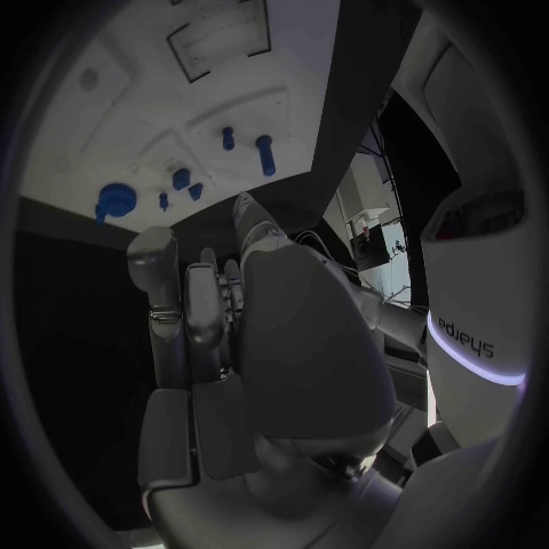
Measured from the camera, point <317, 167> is 10.5 inches away.
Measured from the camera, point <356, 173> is 48.5 inches away.
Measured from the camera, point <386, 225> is 96.9 inches away.
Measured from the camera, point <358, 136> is 7.8 inches away.
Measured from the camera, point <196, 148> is 5.8 inches away.
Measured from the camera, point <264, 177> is 10.1 inches away.
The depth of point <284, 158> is 8.5 inches.
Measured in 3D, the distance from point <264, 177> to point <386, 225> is 127.0 inches.
